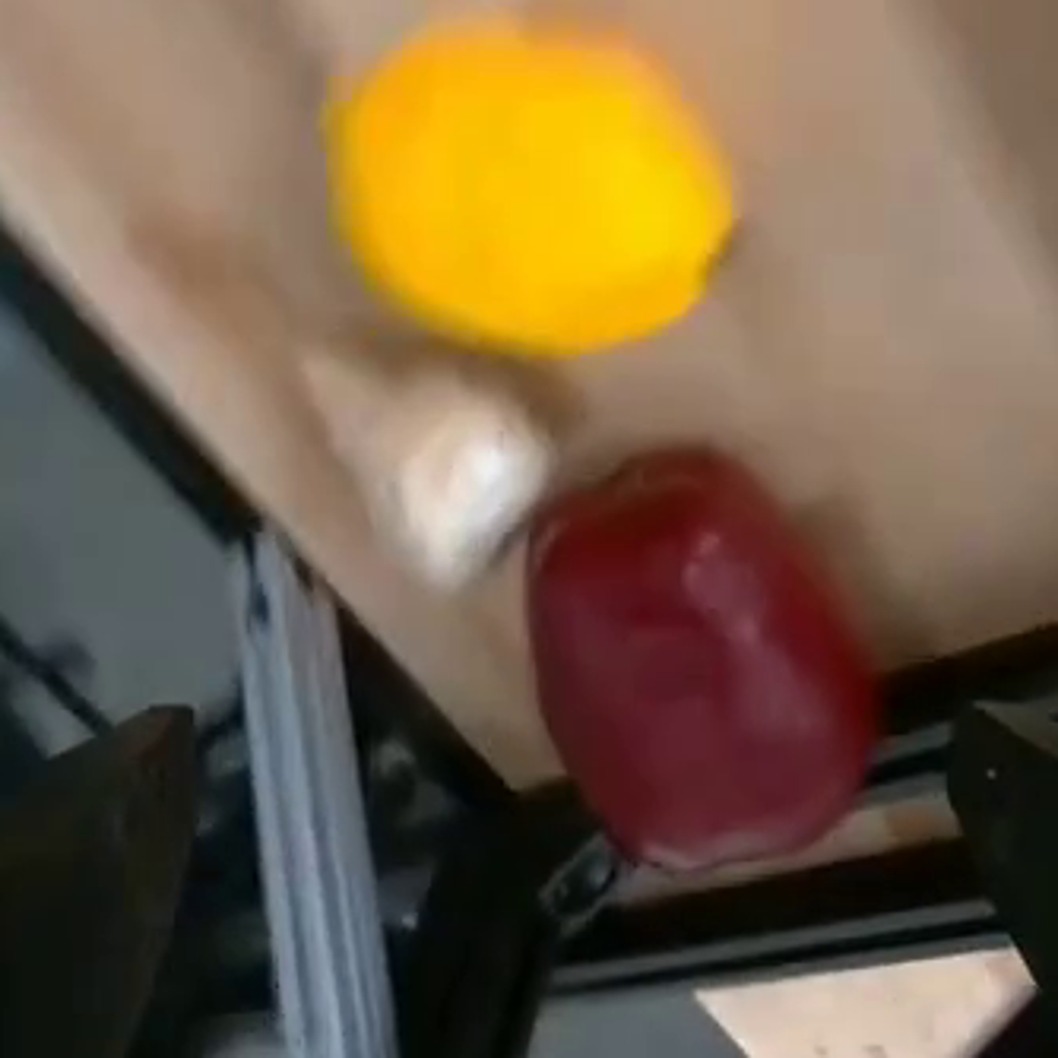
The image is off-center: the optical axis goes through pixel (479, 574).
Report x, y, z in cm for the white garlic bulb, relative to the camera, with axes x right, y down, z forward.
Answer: (-0.9, -2.0, 20.8)
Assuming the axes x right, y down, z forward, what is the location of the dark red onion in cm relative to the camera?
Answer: (4.1, 1.8, 20.6)
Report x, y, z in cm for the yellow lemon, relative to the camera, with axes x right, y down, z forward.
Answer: (0.5, -6.0, 15.9)
